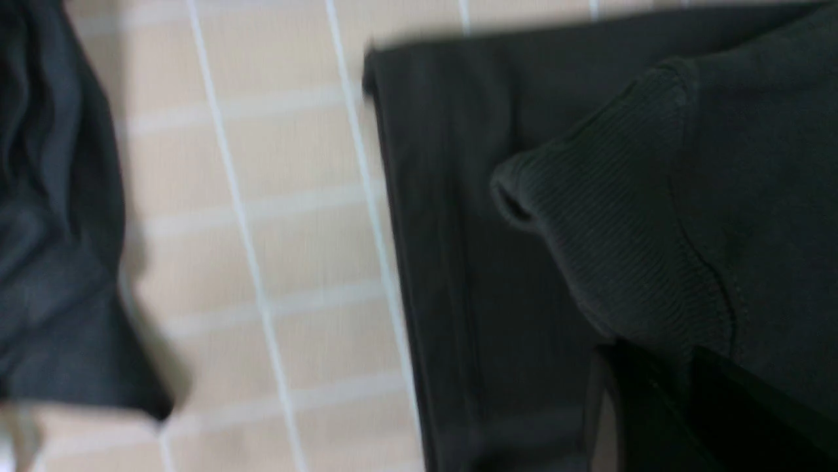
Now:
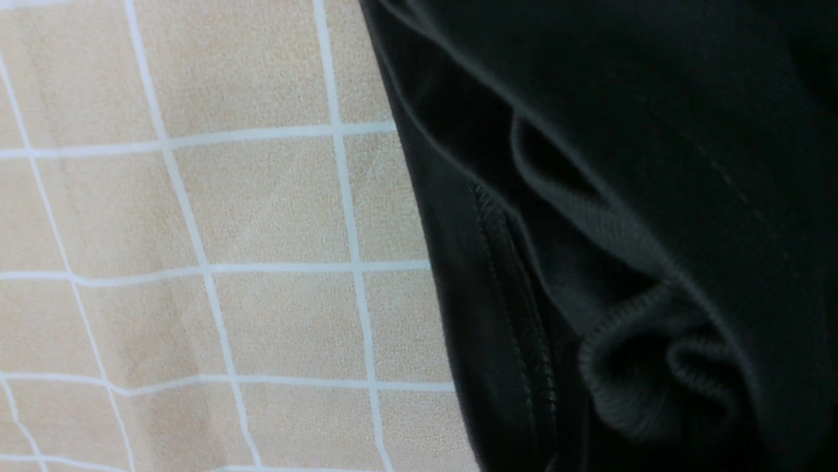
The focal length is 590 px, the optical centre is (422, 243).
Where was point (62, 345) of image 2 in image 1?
out of view
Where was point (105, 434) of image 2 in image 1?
out of view
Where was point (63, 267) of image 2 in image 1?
out of view
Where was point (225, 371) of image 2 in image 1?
out of view
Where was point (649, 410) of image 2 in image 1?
on the gripper
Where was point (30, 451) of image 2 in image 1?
out of view
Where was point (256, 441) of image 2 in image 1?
out of view
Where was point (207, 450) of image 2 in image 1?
out of view
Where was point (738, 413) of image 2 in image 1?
on the gripper
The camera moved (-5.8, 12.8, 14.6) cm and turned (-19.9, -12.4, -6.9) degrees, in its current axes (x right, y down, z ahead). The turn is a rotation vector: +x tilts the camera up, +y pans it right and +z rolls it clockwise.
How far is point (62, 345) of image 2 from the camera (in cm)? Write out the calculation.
In image 1: out of view, so can't triangulate
Depth: about 20.3 cm
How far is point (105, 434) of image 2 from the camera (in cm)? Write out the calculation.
In image 1: out of view, so can't triangulate
Depth: about 21.7 cm
